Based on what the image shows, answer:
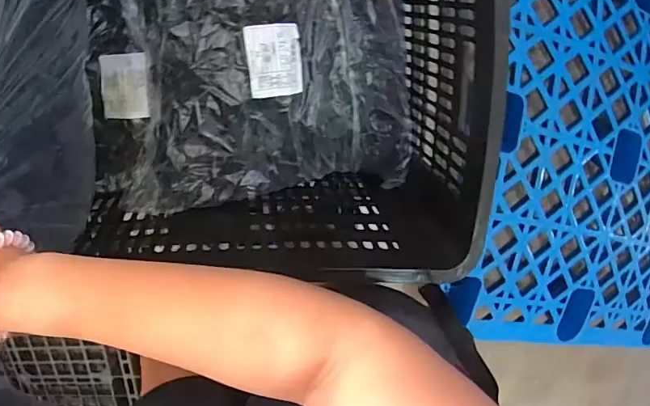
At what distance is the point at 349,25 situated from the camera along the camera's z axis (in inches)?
21.51

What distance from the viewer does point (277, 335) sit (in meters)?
0.265

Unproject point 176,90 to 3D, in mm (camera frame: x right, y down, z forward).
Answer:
(-151, -125, 515)

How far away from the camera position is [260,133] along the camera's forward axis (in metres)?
0.555

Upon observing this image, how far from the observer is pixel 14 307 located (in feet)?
0.758

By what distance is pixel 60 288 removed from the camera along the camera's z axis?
0.242 metres

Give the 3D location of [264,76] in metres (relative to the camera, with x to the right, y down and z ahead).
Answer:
(-0.056, -0.134, 0.515)

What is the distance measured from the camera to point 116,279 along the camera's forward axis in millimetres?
255

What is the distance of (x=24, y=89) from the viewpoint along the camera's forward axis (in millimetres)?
339

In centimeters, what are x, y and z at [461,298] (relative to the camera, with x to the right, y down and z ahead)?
(38.1, 23.5, 132.0)

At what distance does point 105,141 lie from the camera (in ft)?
1.833

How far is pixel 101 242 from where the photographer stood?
49.5cm
